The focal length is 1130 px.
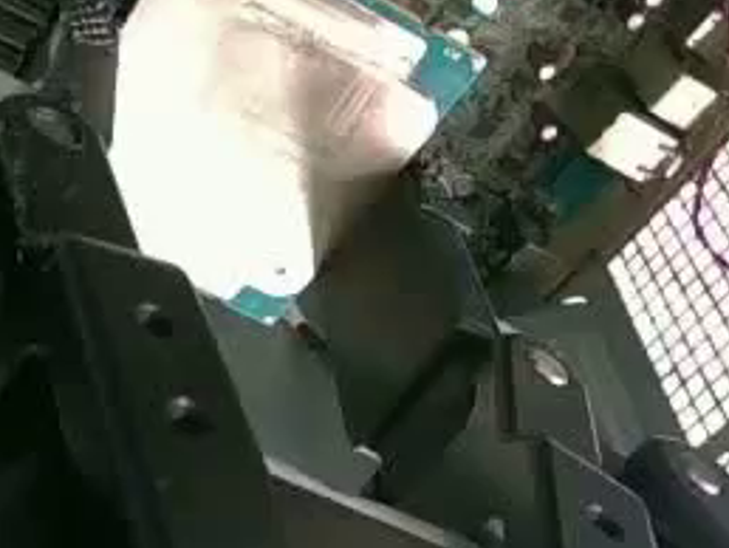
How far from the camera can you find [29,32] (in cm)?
32.3

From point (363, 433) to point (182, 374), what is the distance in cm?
5.5

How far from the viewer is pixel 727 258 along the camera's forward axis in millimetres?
317

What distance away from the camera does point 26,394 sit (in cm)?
8.8

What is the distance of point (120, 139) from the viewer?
0.143 meters

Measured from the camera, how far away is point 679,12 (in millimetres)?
343

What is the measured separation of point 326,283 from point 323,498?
0.069 metres

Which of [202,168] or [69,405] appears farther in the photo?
[202,168]

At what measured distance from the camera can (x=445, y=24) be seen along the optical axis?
0.336 meters

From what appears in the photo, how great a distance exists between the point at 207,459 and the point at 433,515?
42mm

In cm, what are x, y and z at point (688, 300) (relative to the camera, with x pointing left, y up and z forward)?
(-8.6, -0.7, 32.4)

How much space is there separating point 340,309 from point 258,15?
1.60 inches

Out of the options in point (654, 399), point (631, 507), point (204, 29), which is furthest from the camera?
point (654, 399)

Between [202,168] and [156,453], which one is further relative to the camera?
[202,168]

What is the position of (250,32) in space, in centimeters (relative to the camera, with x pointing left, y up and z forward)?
(1.4, 3.0, 13.6)

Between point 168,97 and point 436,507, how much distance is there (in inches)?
2.42

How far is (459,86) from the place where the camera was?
0.480ft

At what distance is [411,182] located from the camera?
0.493 ft

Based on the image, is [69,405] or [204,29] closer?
[69,405]

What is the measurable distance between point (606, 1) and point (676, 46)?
0.080ft

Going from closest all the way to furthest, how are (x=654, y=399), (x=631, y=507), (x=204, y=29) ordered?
1. (x=631, y=507)
2. (x=204, y=29)
3. (x=654, y=399)

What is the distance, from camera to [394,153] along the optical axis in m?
0.150

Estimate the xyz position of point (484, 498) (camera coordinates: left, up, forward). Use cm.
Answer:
(-1.0, -2.0, 10.7)
